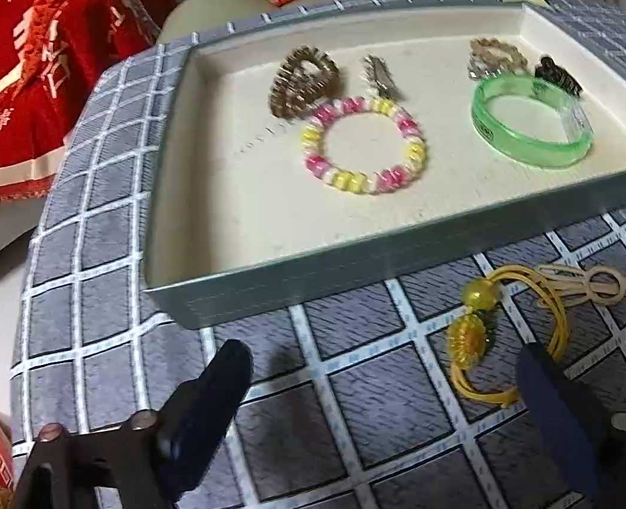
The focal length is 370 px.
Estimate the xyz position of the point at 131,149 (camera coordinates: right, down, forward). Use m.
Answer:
(-0.129, -0.070, 0.227)

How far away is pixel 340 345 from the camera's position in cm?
13.4

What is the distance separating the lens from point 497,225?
4.93 inches

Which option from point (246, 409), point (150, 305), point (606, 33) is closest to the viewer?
point (246, 409)

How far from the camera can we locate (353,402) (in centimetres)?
12.1

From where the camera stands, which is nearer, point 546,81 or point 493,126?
point 493,126

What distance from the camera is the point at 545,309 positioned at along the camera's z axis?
12.4 centimetres

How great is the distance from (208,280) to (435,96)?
0.569ft

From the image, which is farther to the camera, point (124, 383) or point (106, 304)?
point (106, 304)

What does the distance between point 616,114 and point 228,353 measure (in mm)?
275

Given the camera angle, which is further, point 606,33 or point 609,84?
point 606,33

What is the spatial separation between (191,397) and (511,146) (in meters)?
0.176

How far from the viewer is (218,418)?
3.47 inches

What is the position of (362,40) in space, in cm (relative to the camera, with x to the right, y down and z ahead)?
(3.3, -16.8, 25.2)

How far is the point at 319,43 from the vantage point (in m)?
0.251

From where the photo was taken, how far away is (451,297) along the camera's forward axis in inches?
5.33

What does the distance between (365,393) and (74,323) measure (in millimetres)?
148

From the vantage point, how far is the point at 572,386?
0.229ft

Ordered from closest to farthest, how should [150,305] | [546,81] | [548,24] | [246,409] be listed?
[246,409] → [150,305] → [546,81] → [548,24]

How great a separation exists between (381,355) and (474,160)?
11.0cm

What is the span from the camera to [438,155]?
0.174 metres

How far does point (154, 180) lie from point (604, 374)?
0.668 feet

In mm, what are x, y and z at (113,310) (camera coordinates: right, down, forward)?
(-99, 27, 161)
